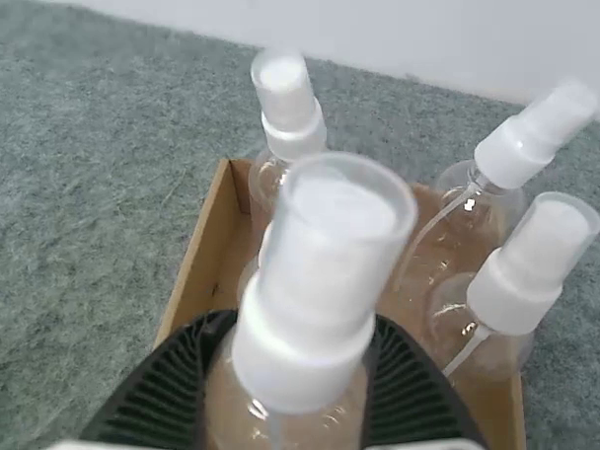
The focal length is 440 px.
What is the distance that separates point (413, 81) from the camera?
1.224 ft

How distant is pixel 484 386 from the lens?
209 millimetres

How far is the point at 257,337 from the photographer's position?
0.098m

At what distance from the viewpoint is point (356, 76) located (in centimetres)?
37.2

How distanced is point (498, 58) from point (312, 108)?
10.05 inches

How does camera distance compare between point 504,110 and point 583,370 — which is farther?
point 504,110

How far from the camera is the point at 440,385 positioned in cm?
9.3

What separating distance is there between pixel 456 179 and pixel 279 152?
0.277 feet

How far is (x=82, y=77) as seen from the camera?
349 millimetres

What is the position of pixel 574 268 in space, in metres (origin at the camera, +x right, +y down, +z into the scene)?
(0.177, 0.028, 0.282)

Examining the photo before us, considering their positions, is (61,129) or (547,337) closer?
(547,337)

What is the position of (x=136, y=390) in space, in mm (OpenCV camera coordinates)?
(-33, 33, 90)

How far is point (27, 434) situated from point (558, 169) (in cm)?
37.2

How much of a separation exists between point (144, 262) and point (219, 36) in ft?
0.725

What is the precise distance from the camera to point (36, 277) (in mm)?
257

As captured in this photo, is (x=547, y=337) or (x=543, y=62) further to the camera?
(x=543, y=62)

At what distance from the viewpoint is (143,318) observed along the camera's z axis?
0.247 m

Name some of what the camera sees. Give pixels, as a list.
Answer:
- held bottle (284, 412)
